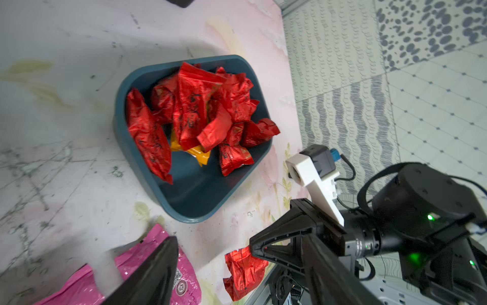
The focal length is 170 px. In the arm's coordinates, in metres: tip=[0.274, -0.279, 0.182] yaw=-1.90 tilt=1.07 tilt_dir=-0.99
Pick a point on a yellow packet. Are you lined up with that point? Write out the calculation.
Yellow packet: at (202, 156)
Spot straight below the gripper: (135, 224)
Gap right in the image ~ 0.059 m
Gap up in the image ~ 0.081 m
Image right, in the arm's axes = (cos(yaw), sin(yaw)) = (cos(-1.90), sin(-1.90)) = (-0.323, -0.946)
Image up, in the arm's axes = (-sin(yaw), cos(yaw)) = (0.946, -0.323)
Move = gap right * image right + gap up * image up = 0.059 * (-0.323, -0.946) + 0.081 * (0.946, -0.323) = (0.058, -0.082) m
Target = tip + move = (0.274, -0.279) + (0.058, -0.082) = (0.332, -0.361) m
Length of the move = sqrt(0.058**2 + (-0.082)**2) = 0.100 m
Lined up (within 0.02 m)? 0.100 >= 0.02, so no
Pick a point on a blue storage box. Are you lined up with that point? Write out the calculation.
Blue storage box: at (191, 199)
Spot straight below the gripper: (135, 224)
Gap right in the image ~ 0.065 m
Gap up in the image ~ 0.027 m
Image right, in the arm's axes = (cos(yaw), sin(yaw)) = (cos(-1.90), sin(-1.90)) = (-0.323, -0.946)
Image up, in the arm's axes = (-sin(yaw), cos(yaw)) = (0.946, -0.323)
Move = gap right * image right + gap up * image up = 0.065 * (-0.323, -0.946) + 0.027 * (0.946, -0.323) = (0.005, -0.070) m
Target = tip + move = (0.274, -0.279) + (0.005, -0.070) = (0.279, -0.349) m
Length of the move = sqrt(0.005**2 + (-0.070)**2) = 0.070 m
Lined up (within 0.02 m)? 0.070 >= 0.02, so no
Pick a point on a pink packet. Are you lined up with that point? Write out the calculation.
Pink packet: at (186, 291)
Spot straight below the gripper: (135, 224)
Gap right in the image ~ 0.064 m
Gap up in the image ~ -0.076 m
Image right, in the arm's axes = (cos(yaw), sin(yaw)) = (cos(-1.90), sin(-1.90)) = (-0.323, -0.946)
Image up, in the arm's axes = (-sin(yaw), cos(yaw)) = (0.946, -0.323)
Move = gap right * image right + gap up * image up = 0.064 * (-0.323, -0.946) + (-0.076) * (0.946, -0.323) = (-0.093, -0.036) m
Target = tip + move = (0.274, -0.279) + (-0.093, -0.036) = (0.181, -0.315) m
Length of the move = sqrt((-0.093)**2 + (-0.036)**2) = 0.100 m
Lined up (within 0.02 m)? 0.100 >= 0.02, so no
